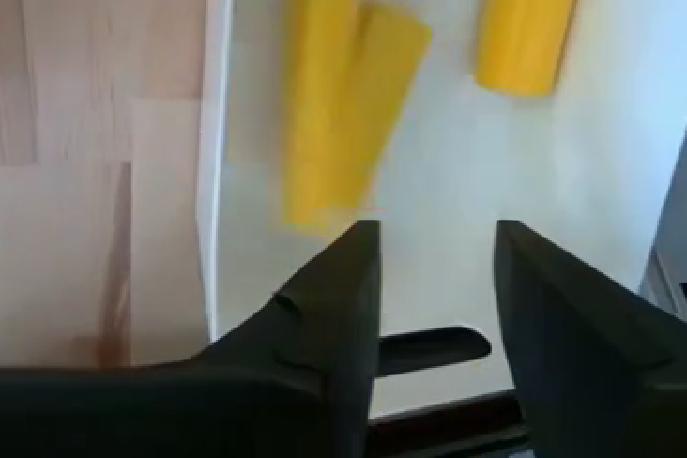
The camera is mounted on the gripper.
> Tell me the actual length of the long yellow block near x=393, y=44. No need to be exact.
3 inches
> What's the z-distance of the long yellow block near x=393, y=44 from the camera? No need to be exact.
9 inches
